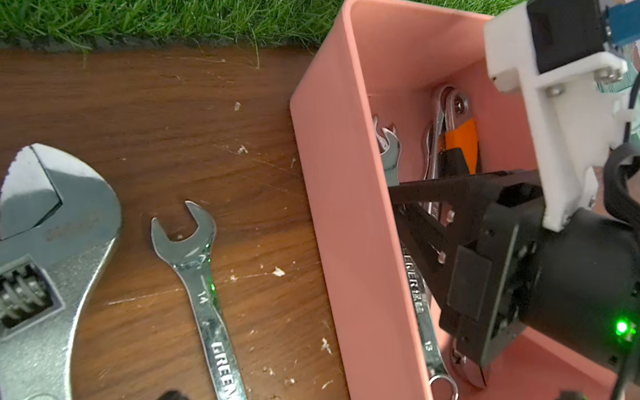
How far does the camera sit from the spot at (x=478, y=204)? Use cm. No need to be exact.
about 16 cm

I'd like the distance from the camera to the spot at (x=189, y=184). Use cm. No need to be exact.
about 20 cm

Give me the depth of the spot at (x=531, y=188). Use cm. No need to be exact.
about 16 cm

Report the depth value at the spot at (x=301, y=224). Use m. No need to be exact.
about 0.23 m

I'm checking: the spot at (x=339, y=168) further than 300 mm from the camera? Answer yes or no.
no

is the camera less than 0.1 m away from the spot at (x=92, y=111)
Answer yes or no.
no

